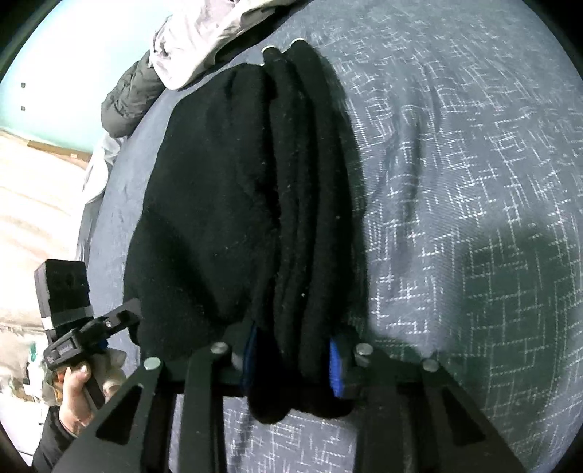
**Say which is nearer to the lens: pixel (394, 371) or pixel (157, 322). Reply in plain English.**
It's pixel (394, 371).

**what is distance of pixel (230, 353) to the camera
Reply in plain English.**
It's about 7.4 cm away.

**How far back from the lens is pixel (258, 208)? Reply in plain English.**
Depth: 11.4 cm.

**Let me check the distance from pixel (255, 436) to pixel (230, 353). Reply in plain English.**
That's roughly 8.6 cm.

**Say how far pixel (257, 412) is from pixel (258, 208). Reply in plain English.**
approx 10.5 cm

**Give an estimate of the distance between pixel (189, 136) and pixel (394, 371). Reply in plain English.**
Looks like 23.4 cm.

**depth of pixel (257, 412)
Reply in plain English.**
Its depth is about 8.9 cm.

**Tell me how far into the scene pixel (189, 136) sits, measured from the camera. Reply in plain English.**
Depth: 18.1 cm.

